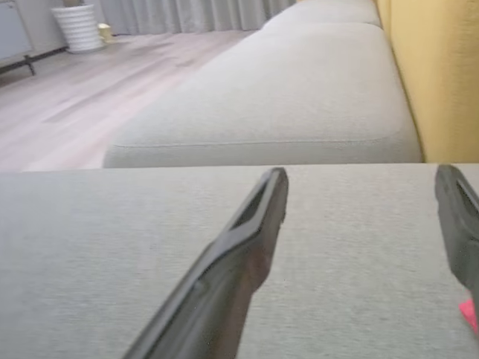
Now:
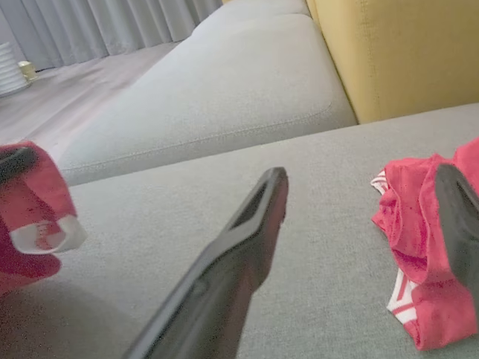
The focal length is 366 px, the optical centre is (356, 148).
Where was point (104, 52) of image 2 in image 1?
[177, 28]
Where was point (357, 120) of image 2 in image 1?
[423, 154]
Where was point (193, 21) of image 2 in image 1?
[265, 13]
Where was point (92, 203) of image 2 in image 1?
[139, 198]
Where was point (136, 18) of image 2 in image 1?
[212, 1]
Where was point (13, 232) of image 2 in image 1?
moved
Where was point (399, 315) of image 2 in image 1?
out of view
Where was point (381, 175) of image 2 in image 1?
hidden
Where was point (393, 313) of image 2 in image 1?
out of view
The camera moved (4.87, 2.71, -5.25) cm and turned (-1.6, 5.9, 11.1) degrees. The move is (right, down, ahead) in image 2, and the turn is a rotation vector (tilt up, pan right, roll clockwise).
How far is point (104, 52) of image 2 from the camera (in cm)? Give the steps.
Match in image 1: (177, 28)
Lens distortion: small
Corrected for the turn = (177, 28) rotated by (1.6, -5.9, -11.1) degrees = (103, 52)
Shift in x = 103 - 104 = -1 px, too small to triangulate
Depth ≈ 354.6 cm
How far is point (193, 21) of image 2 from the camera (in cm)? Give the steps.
Match in image 1: (265, 13)
Lens distortion: small
Corrected for the turn = (265, 13) rotated by (1.6, -5.9, -11.1) degrees = (196, 21)
Shift in x = 196 - 193 = 3 px, too small to triangulate
Depth ≈ 355.2 cm
